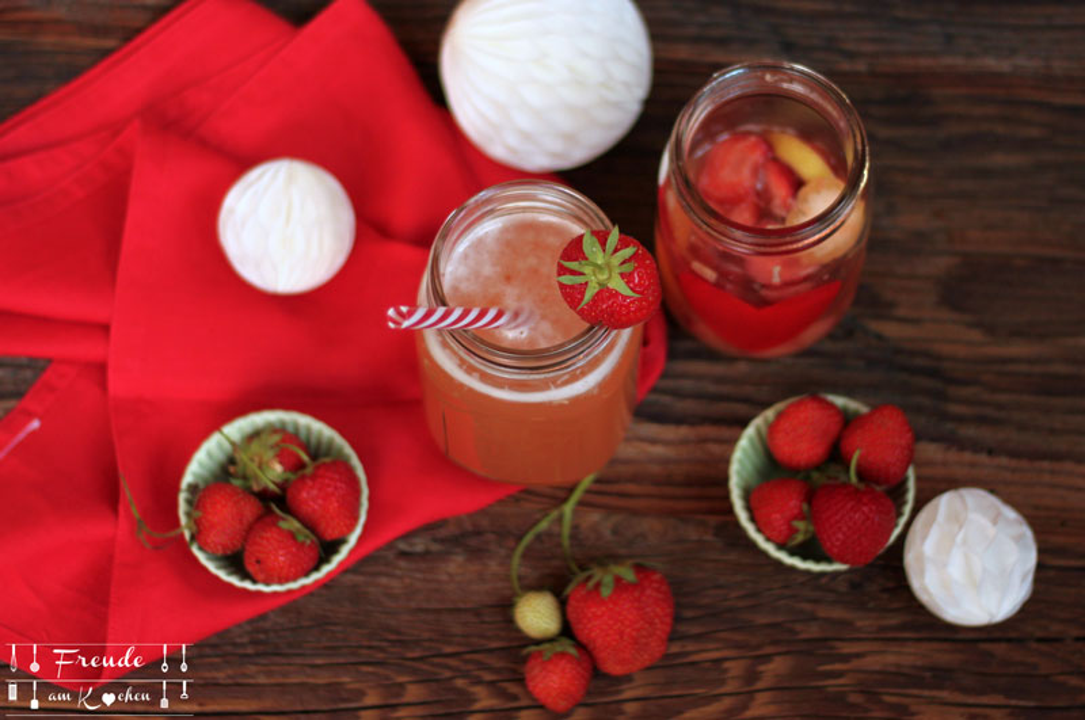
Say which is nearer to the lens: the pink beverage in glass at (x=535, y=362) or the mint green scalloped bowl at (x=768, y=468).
the pink beverage in glass

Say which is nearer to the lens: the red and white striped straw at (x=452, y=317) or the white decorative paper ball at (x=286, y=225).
the red and white striped straw

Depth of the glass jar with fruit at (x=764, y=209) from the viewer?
61.7cm

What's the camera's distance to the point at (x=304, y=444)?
64.3cm

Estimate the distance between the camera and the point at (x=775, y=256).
59.4cm

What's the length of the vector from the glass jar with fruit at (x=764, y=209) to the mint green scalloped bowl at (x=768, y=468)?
11.0cm

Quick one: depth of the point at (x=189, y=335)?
66.0cm

